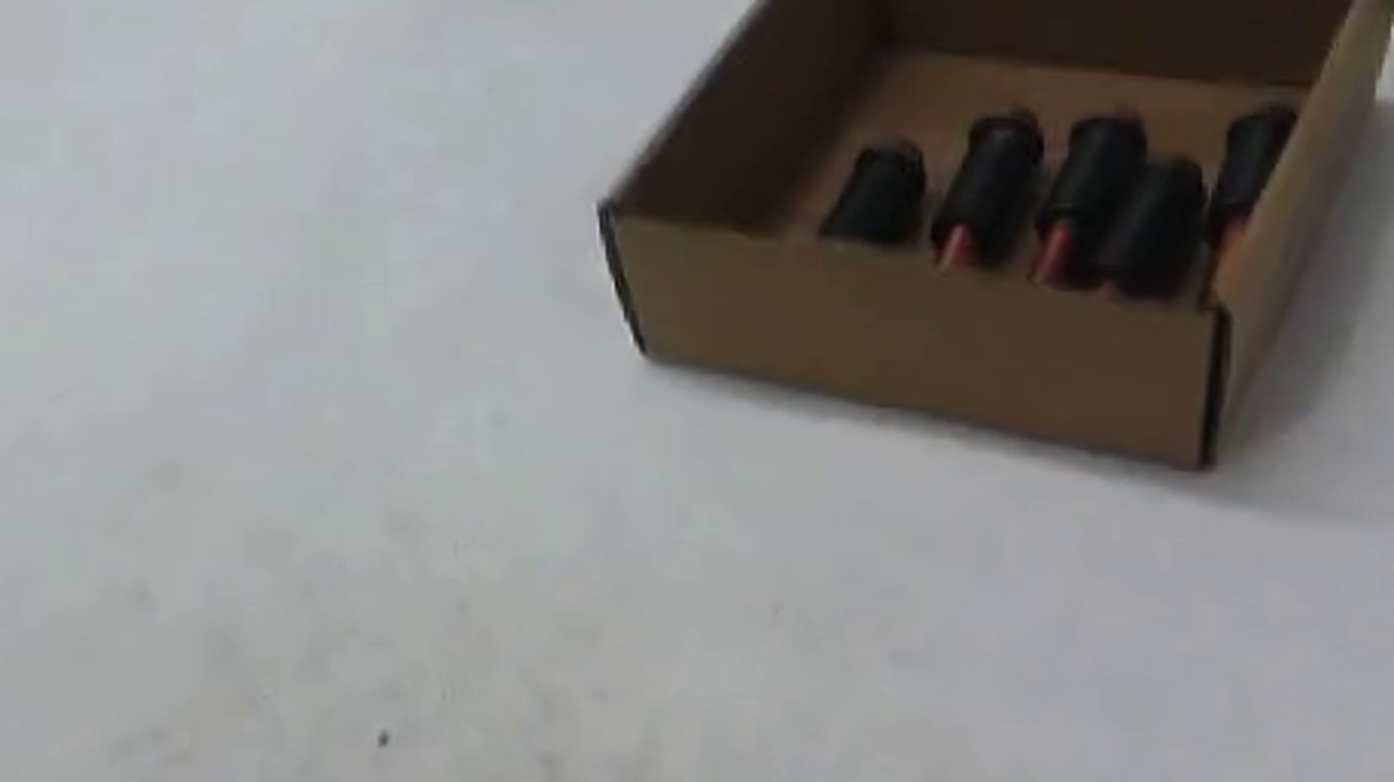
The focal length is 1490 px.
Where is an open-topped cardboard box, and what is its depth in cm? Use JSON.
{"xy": [893, 28], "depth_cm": 46.3}
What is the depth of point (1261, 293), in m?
0.342
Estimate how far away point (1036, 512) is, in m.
0.353
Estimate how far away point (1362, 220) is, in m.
0.396
